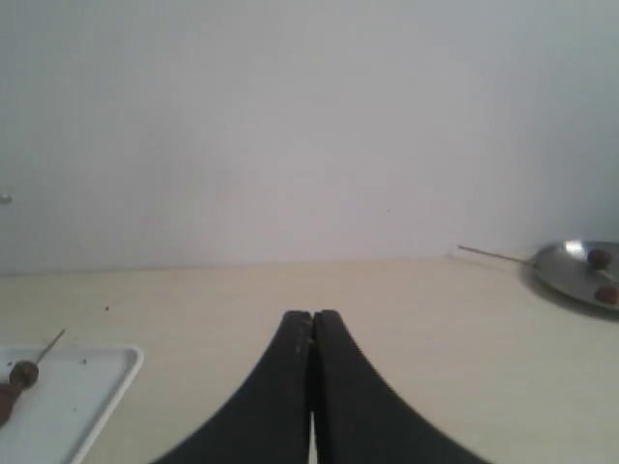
Query: Along the viewing direction, how far away is the surface at column 590, row 78 (inches)?
Result: 23.1 inches
Query: what's the gap in depth from the surface at column 590, row 317 to the surface at column 543, row 212
Measure in inches.
Result: 4.9 inches
Query: Estimate the camera's range to the surface at column 449, row 314. Measure in inches.
Result: 22.0 inches
Query: Say whether the surface at column 521, row 307 sits closer to the lens than the surface at column 545, row 445 does.
Result: no
Query: How far back from the lens is the surface at column 253, row 234 (inches)?
Result: 26.6 inches
